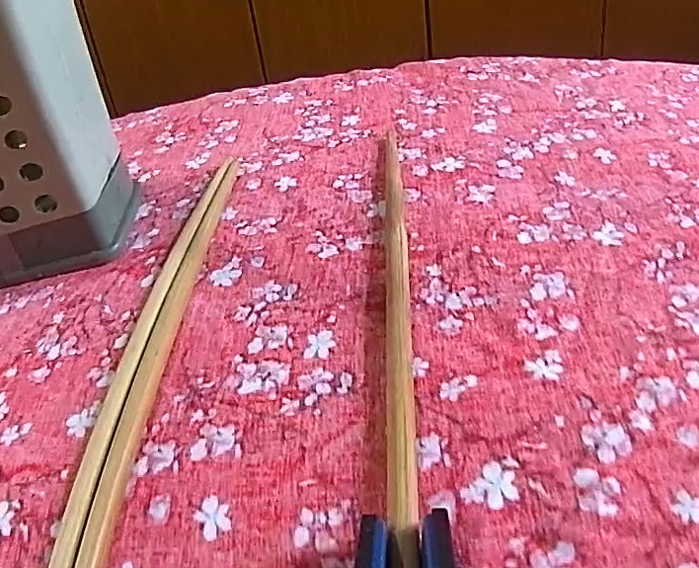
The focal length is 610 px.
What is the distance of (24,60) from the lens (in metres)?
0.17

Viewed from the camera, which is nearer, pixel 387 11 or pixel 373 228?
pixel 373 228

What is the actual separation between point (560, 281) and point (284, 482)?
103mm

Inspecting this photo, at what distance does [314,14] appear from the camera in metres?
1.28

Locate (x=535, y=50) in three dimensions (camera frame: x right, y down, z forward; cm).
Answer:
(42.7, -57.1, 134.1)

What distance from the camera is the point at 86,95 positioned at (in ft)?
0.70

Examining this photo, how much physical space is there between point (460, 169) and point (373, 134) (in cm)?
5.0

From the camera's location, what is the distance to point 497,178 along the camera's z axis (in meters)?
0.23

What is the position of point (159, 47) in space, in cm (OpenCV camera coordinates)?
(-44.5, -56.0, 130.6)

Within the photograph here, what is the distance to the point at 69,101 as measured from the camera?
0.658 ft

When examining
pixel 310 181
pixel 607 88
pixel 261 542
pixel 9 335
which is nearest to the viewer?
pixel 261 542

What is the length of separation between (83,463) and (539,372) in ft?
0.41

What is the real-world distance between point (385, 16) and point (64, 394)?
1299 mm

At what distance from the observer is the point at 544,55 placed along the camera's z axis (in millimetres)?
1347

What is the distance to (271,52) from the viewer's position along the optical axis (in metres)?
1.34

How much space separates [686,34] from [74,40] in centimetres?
152.7

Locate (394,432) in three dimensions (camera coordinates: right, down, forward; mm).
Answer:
(11, 35, 142)

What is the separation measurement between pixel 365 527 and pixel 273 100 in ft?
0.85

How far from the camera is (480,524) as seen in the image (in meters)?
0.12

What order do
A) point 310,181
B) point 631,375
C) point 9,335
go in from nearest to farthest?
point 631,375 < point 9,335 < point 310,181

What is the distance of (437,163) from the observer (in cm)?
24.5

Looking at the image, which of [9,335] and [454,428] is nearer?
[454,428]

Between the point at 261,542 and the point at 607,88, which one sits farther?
the point at 607,88
